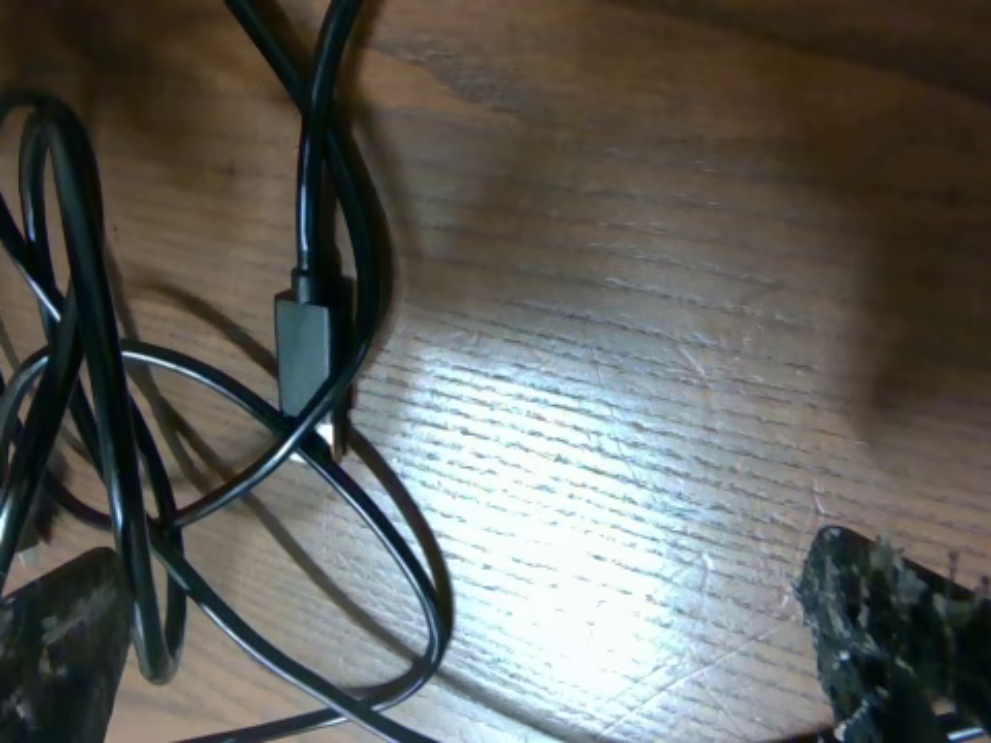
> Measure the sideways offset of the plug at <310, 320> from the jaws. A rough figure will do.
Left by 0.03 m.
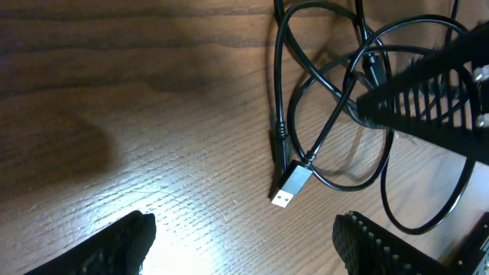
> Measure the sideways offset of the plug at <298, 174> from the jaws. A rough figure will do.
Right by 0.04 m.
